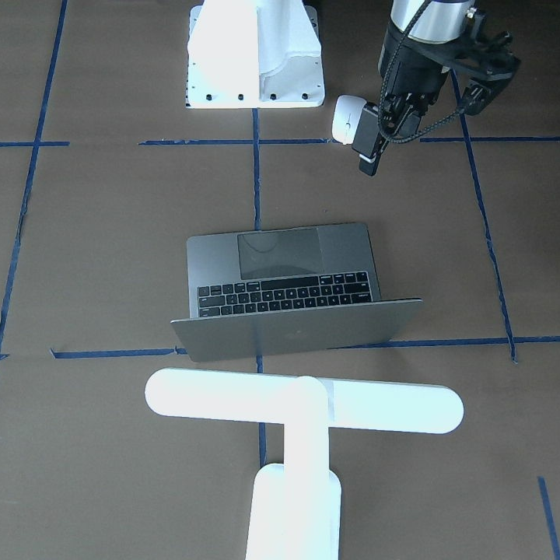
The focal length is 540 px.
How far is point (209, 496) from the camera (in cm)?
74.7
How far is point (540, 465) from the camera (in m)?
0.78
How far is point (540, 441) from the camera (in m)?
0.79
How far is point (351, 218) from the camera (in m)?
0.94
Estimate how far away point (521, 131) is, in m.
1.03
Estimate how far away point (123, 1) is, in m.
1.13
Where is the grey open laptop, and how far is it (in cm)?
(232, 303), 85.2 cm
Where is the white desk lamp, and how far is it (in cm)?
(295, 511), 42.2 cm
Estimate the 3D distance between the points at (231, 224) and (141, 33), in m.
0.49
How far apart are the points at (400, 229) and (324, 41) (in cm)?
45.2
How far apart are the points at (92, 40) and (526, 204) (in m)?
0.90
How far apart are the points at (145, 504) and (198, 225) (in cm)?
44.3
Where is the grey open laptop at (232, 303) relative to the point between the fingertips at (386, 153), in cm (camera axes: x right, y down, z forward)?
-21.6, 19.5, 17.6
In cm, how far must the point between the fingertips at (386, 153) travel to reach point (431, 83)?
13.2
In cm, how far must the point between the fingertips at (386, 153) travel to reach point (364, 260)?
25.3
